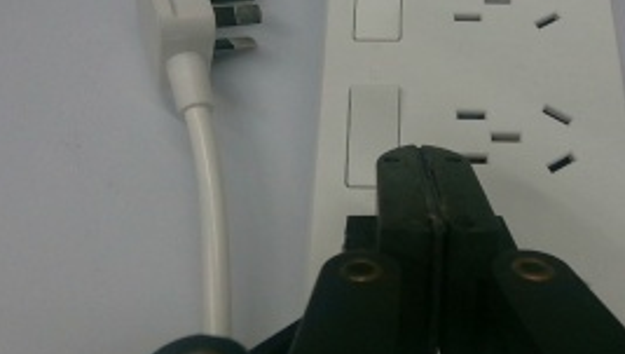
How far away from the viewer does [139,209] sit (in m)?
0.166

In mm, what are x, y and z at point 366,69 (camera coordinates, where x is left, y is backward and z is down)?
(-16, -143, -31)

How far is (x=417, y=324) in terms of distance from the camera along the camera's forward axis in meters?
0.067

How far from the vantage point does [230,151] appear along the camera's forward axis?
0.550ft

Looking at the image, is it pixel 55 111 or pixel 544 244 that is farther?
pixel 55 111

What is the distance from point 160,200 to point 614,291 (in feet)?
0.429

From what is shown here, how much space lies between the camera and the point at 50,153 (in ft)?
0.579

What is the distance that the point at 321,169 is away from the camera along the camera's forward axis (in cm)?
13.5

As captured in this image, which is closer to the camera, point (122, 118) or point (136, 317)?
point (136, 317)

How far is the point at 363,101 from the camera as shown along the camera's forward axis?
139 millimetres

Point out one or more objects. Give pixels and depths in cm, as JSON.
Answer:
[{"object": "white power strip", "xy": [581, 55], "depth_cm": 13.4}]

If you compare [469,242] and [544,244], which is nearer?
[469,242]

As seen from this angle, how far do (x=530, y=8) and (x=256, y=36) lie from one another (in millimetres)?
92

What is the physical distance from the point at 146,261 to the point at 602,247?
128 millimetres

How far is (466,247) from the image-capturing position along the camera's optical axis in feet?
0.204

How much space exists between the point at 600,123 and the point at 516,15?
0.040 m

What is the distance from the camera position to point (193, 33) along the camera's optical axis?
150mm

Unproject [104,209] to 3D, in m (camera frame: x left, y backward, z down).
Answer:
(0.064, -0.167, 0.010)
